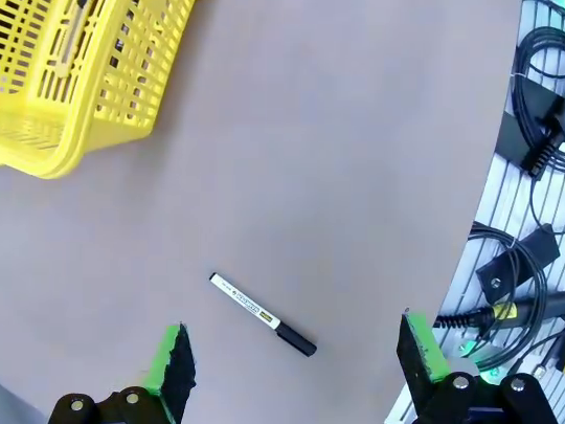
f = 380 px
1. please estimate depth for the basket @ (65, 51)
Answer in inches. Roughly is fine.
14
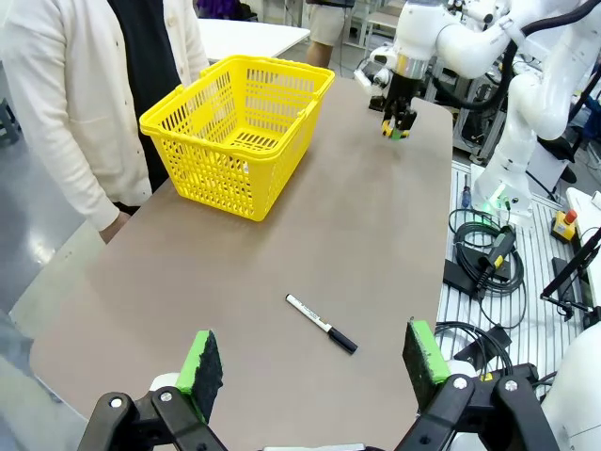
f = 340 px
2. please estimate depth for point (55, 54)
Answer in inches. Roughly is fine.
16
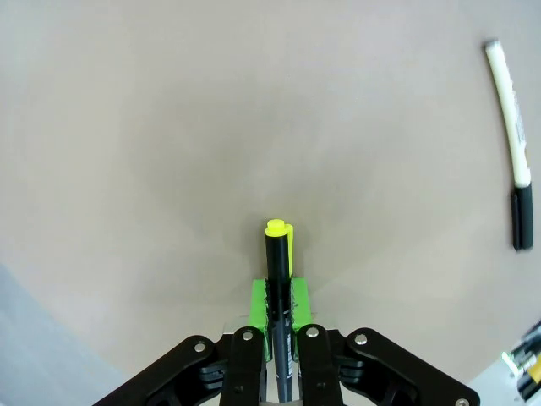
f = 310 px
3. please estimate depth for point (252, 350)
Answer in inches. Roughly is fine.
4
